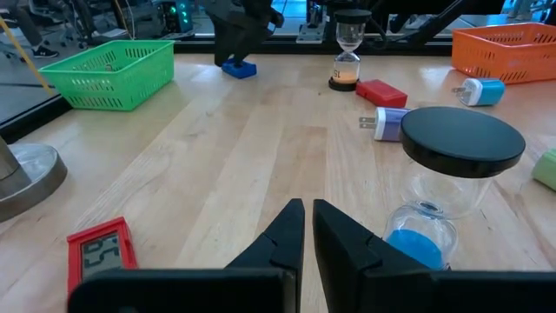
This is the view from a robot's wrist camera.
Shove the blue-sand hourglass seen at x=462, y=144 away from the red timer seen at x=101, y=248: does it go right or left in this picture?
Answer:
Right
To grab the blue-sand hourglass from the side while staying clear of the red timer, approach from its left or right side, camera's view?
Answer:
Right
Relative to the red block seen at x=375, y=90, is steering to the left a move away from or toward it?
Answer:
Away from
Is it false that the red block seen at x=375, y=90 sits right of the photo's centre?
Answer:
No
